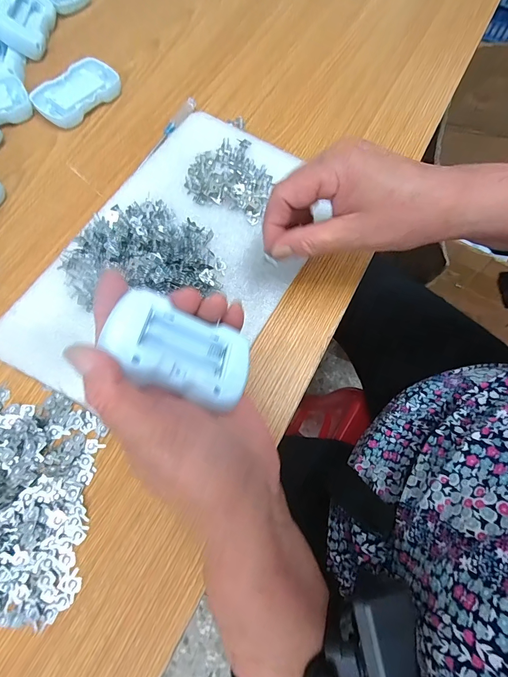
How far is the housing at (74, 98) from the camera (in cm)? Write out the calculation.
Endpoints: (42, 116), (112, 68)
Physical size ≈ 9.0 cm
Size in pixels = √((112 − 42)² + (116 − 68)²) = 85 px
Focal length ≈ 340 px
Depth = focal length × physical size / size in pixels = 340 × 9.0 / 85 = 36.0 cm
